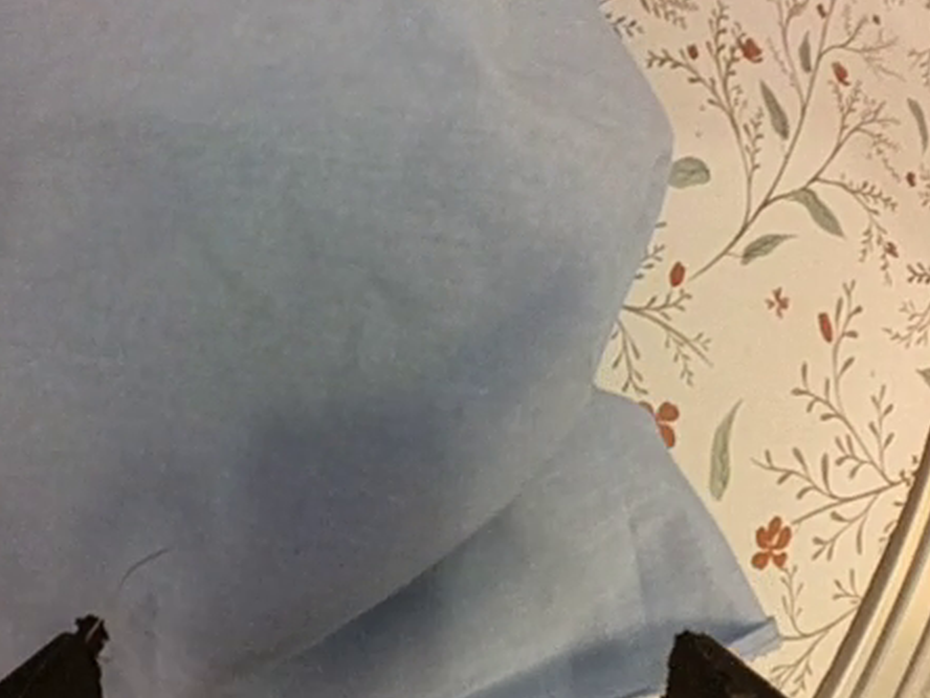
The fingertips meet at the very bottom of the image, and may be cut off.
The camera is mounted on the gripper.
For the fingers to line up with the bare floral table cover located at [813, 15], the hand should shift 18.7 centimetres right.
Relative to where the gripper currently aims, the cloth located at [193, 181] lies 3.3 centimetres left and 5.8 centimetres up.
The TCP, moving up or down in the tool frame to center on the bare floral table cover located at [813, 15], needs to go 9.8 centimetres up.
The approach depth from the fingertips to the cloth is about 5.5 centimetres.
